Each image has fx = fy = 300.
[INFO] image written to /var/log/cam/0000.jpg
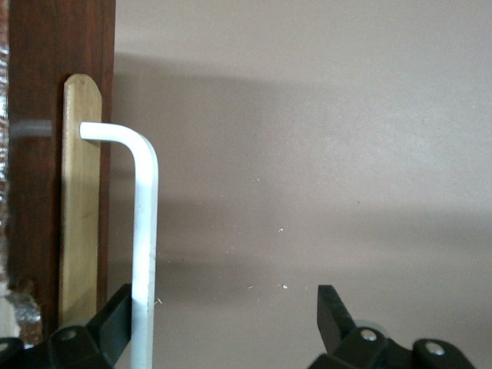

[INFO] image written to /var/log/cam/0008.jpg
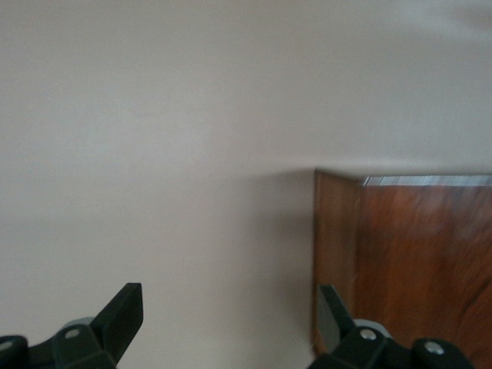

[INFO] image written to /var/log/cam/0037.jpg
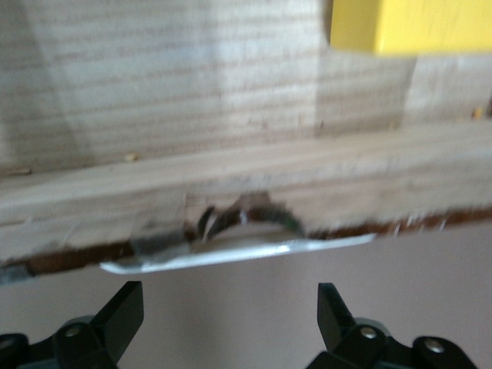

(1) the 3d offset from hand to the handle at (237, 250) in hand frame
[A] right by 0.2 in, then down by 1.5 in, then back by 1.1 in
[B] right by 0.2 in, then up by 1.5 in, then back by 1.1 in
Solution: [B] right by 0.2 in, then up by 1.5 in, then back by 1.1 in
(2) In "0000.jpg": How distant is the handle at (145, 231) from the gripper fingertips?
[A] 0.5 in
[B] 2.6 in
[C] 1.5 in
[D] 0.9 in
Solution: [B] 2.6 in
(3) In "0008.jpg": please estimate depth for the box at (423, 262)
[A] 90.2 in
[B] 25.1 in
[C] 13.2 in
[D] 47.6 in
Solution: [C] 13.2 in
